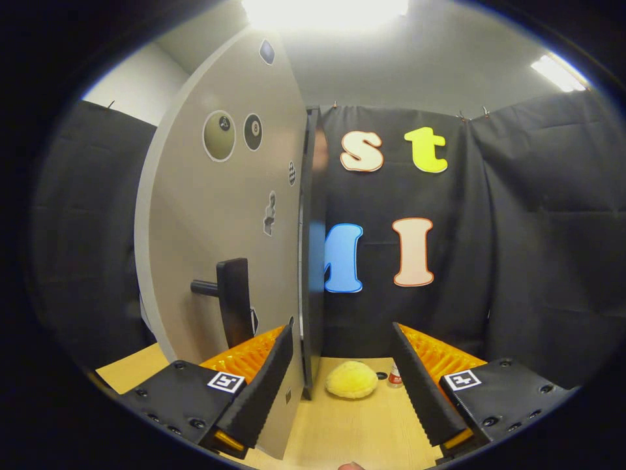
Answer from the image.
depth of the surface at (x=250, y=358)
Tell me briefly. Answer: From where the picture was taken, the surface at (x=250, y=358) is about 3.9 inches away.
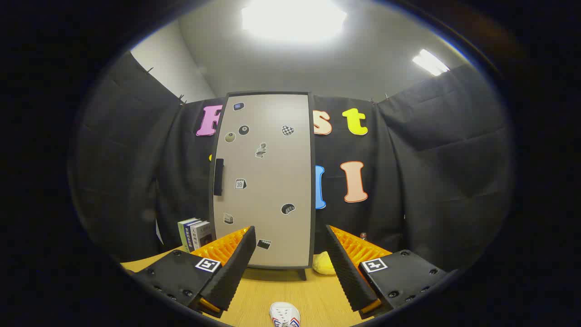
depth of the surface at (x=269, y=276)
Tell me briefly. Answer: From where the picture was taken, the surface at (x=269, y=276) is about 19.1 inches away.
